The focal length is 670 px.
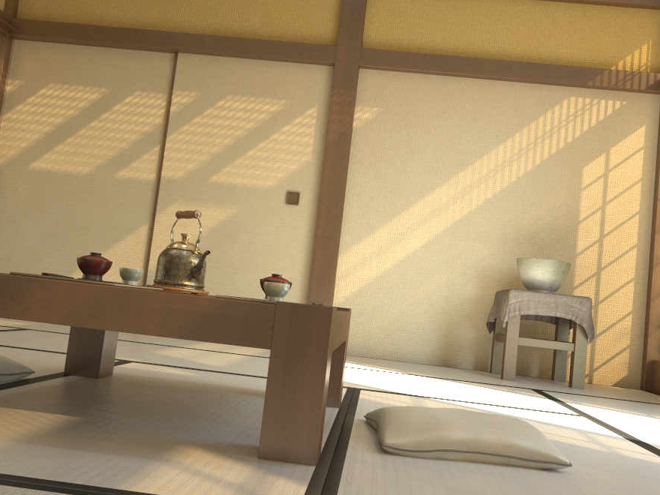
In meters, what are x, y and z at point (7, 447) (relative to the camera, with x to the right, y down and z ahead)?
(-0.65, 0.40, 1.34)

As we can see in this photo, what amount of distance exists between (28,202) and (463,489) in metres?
4.84

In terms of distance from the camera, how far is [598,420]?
2.78m

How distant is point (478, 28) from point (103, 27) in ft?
9.76

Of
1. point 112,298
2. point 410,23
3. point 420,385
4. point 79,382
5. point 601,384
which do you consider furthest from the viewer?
point 410,23

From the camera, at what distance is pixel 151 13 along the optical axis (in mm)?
5387

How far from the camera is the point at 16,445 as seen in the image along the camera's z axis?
4.47ft

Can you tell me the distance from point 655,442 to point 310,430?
152 cm

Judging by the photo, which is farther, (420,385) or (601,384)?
(601,384)

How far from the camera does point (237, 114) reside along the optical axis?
526 centimetres

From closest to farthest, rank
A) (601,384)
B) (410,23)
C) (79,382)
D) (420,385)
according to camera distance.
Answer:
(79,382), (420,385), (601,384), (410,23)

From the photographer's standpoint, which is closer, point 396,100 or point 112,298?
point 112,298

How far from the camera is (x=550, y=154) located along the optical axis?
505 cm

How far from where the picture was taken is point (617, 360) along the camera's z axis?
4.87 meters

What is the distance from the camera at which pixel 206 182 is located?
5227 millimetres

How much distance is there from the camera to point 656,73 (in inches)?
196

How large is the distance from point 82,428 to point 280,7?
174 inches

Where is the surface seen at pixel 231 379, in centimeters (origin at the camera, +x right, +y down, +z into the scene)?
(-41, 55, 278)

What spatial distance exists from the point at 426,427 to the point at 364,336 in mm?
3294

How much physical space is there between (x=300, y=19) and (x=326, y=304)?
2279mm

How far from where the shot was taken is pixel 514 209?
5.03 metres

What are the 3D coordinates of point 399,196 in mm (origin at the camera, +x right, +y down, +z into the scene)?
(534, -395, 5102)

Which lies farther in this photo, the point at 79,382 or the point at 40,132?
the point at 40,132
